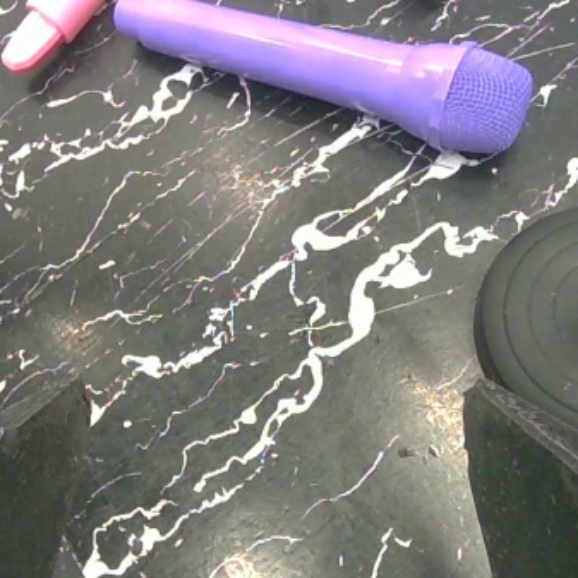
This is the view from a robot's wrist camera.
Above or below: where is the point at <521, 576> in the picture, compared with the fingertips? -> In the picture, the point at <521, 576> is below the fingertips.
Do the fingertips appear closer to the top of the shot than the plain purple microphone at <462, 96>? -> No.
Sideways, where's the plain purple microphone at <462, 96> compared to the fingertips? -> Roughly 8.1 cm right.
